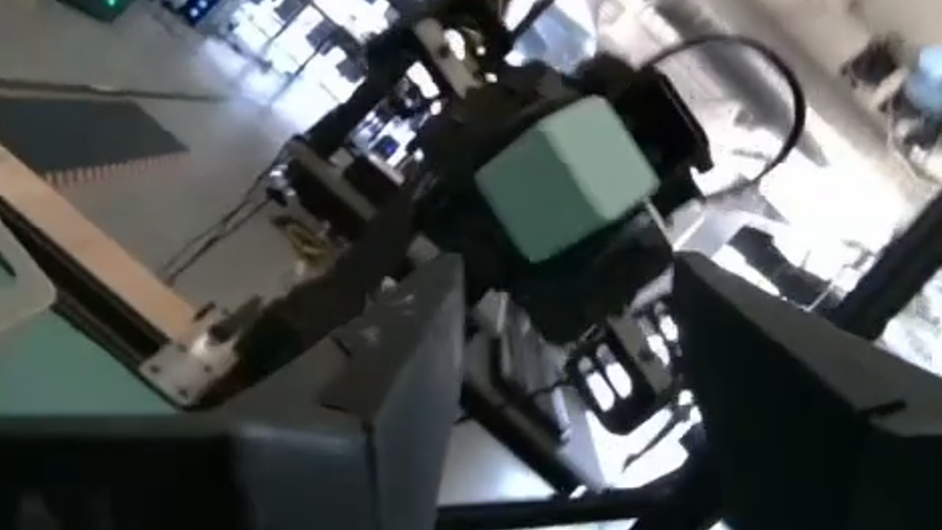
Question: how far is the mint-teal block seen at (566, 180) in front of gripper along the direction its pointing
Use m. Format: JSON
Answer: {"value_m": 0.069}

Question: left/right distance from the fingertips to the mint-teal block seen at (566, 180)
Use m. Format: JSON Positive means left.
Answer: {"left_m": -0.007}

